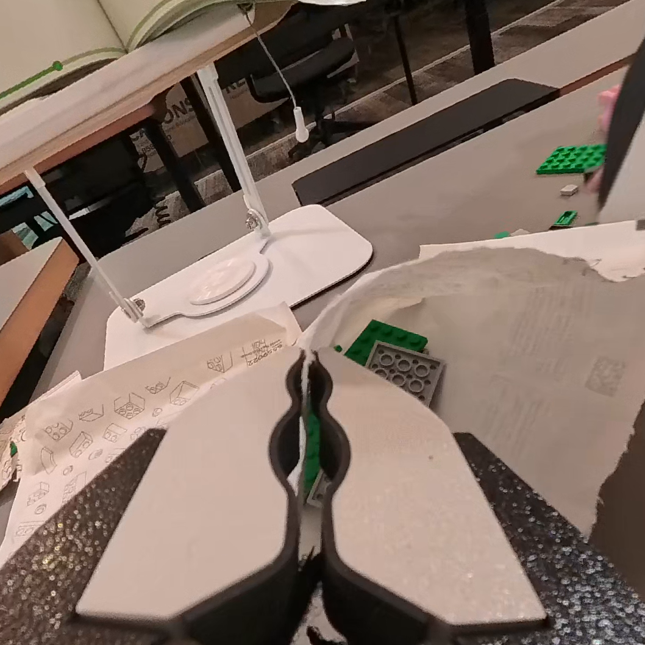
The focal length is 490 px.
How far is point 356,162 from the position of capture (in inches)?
21.54

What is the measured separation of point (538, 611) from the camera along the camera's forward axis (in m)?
0.061

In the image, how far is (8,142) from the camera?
0.278m

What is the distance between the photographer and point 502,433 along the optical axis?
0.144 metres

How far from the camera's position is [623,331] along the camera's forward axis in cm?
12.7

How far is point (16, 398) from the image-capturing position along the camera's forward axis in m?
0.413

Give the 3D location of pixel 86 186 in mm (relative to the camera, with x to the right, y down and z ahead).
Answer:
(-776, -421, 1649)

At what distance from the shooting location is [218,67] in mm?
1560

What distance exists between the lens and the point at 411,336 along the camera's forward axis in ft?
0.635

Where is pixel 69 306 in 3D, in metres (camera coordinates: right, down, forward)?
(-0.299, -0.011, 0.572)

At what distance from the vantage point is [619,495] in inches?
6.56
